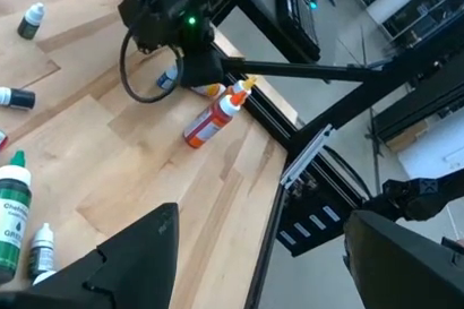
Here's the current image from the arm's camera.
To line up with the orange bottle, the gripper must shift left.
